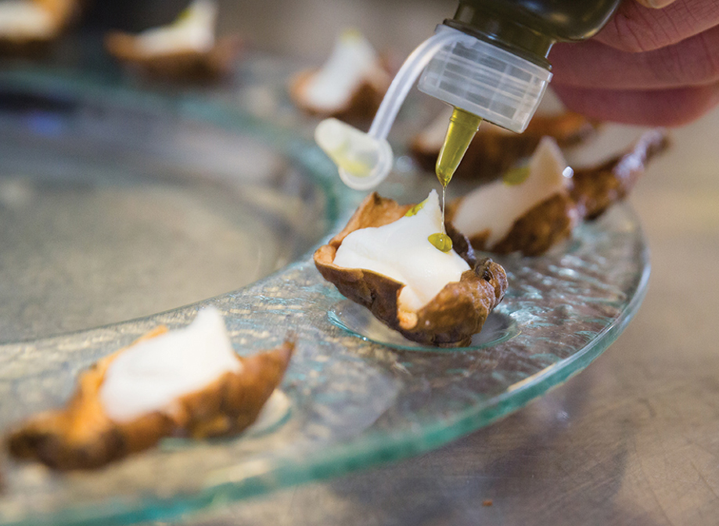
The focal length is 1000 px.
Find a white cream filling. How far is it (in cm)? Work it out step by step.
Location: (168, 368)
Edges: (102, 404), (226, 335)
Size in pixels = √((226 − 102)² + (404 − 335)²) = 142 px
True size ≈ 3.1 cm
Depth = focal length × true size / size in pixels = 1000 × 3.1 / 142 = 21.8 cm
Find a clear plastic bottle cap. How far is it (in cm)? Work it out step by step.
Location: (485, 81)
Edges: (430, 60), (540, 99)
Size in pixels = √((540 − 430)² + (99 − 60)²) = 117 px
True size ≈ 3.0 cm
Depth = focal length × true size / size in pixels = 1000 × 3.0 / 117 = 25.6 cm
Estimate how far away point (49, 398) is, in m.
0.232
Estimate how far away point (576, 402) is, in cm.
30.0
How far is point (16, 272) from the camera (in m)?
0.352
